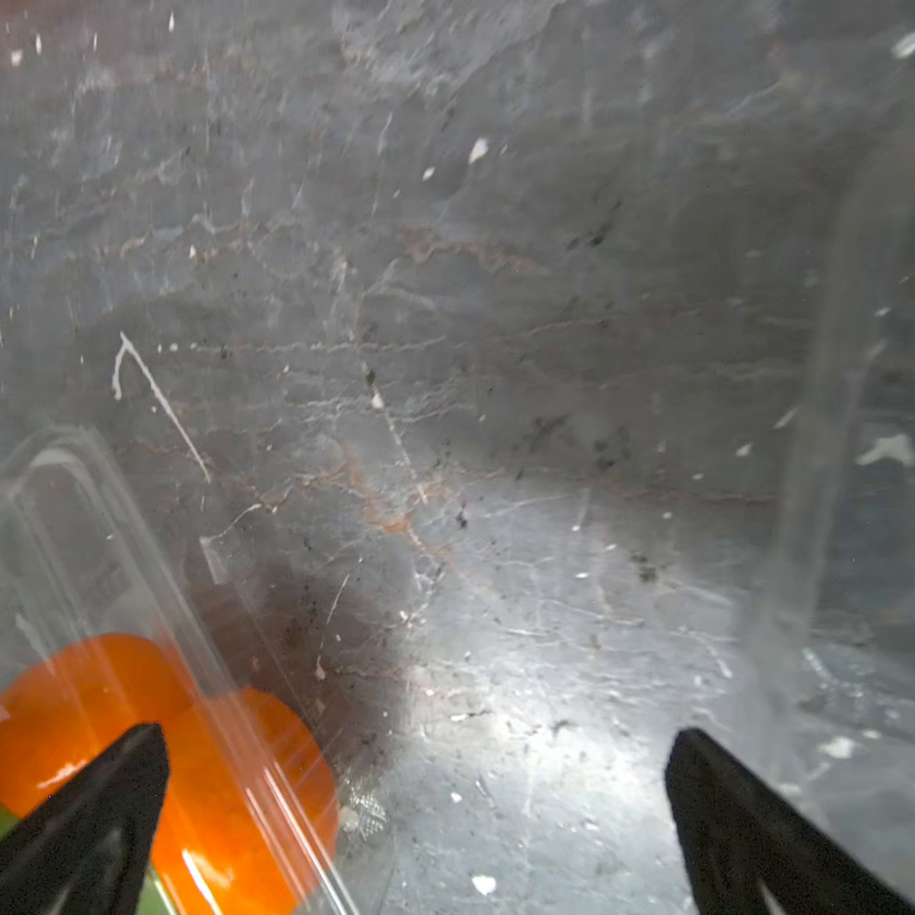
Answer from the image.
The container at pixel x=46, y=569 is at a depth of 226mm.
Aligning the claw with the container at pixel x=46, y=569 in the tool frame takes 168mm left and 54mm down.
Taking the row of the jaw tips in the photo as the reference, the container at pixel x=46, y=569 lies above it.
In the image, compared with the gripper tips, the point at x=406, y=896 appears lower.
